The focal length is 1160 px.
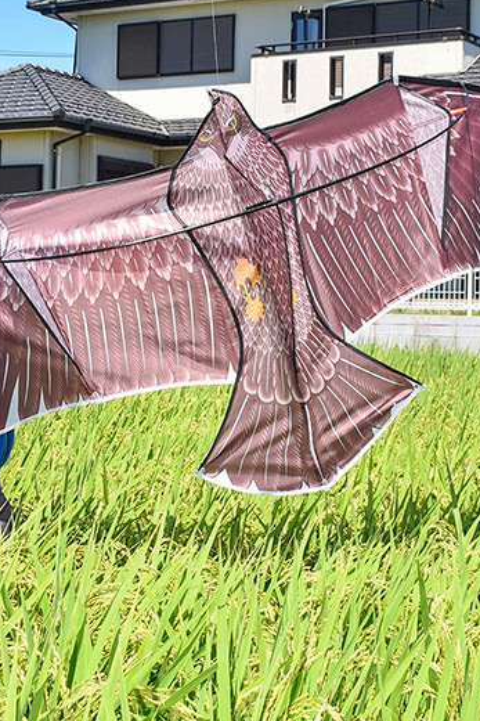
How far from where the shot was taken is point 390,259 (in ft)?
10.1

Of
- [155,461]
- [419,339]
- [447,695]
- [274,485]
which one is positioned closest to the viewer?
[447,695]

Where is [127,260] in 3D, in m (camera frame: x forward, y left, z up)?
(2.87, 0.28, 0.25)

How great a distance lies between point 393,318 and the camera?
42.4 ft

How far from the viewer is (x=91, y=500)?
3.44 m

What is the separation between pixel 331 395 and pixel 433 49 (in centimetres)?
1516

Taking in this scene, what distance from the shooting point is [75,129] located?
59.4 feet

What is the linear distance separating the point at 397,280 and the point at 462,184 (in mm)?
314

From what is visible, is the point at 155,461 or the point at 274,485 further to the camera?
the point at 155,461

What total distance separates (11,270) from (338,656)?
1.22m

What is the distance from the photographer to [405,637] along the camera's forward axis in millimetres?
2254

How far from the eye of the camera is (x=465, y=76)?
16242 mm

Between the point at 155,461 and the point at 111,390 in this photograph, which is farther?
the point at 155,461

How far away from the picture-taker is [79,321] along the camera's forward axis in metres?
2.89

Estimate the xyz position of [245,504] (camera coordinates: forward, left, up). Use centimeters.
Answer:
(347, -1, -42)

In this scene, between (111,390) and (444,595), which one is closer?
(444,595)

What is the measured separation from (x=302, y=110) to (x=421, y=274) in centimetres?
1540

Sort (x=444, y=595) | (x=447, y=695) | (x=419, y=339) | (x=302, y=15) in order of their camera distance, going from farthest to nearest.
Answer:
(x=302, y=15) → (x=419, y=339) → (x=444, y=595) → (x=447, y=695)

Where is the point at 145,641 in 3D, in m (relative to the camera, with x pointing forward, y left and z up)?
(2.16, 0.17, -0.51)

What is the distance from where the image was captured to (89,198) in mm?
2802

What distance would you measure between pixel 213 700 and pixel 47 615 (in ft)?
1.28

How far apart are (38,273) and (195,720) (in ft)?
4.41

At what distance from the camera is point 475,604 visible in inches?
104
